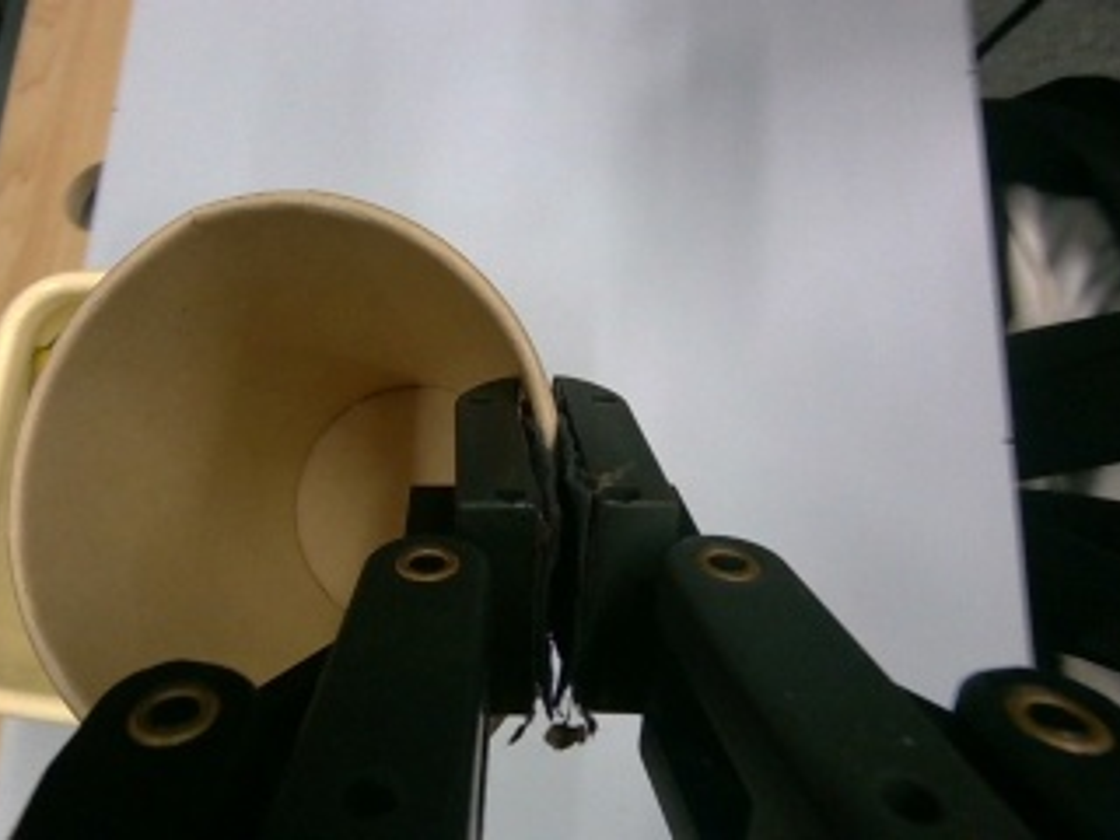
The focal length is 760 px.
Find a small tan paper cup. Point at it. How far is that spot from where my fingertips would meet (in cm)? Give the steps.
Where the fingertips would meet: pixel (527, 471), depth ≈ 11.4 cm
Small tan paper cup: pixel (274, 348), depth ≈ 15.3 cm
Forward = object depth - fingertip depth = 15.3 - 11.4 = 3.9 cm
Right of the fingertips ≈ -4.7 cm
Down from the fingertips ≈ -2.2 cm
Distance = √(forward² + right² + down²) = √(3.9² + (-4.7)² + (-2.2)²) = 6.5 cm
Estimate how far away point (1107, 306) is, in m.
0.387
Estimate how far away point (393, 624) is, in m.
0.065
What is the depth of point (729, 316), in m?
0.393
